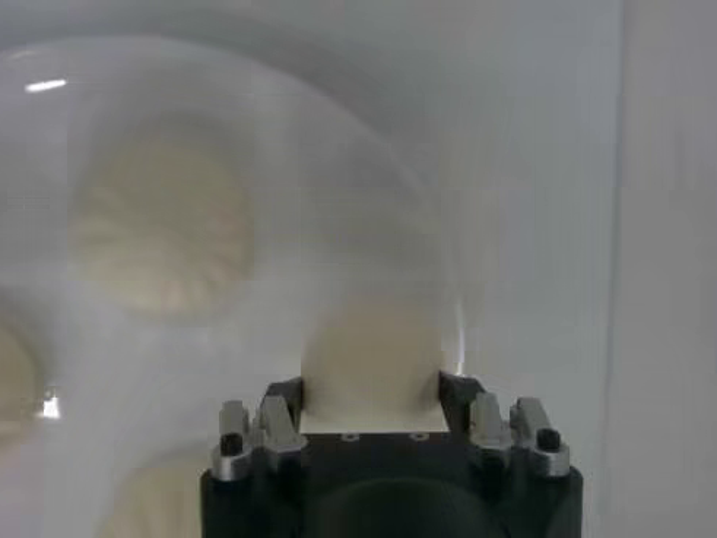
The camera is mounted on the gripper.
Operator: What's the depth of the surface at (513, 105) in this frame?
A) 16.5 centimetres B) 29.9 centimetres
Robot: B
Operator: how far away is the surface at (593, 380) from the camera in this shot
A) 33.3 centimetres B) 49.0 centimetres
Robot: A
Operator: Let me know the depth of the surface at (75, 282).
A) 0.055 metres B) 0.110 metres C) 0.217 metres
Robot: C
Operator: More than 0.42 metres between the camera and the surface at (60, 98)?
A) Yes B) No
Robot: B
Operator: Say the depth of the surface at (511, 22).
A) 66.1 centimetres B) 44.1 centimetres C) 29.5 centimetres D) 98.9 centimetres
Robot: C
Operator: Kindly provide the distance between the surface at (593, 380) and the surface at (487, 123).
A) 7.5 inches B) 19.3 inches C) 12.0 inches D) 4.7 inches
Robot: A
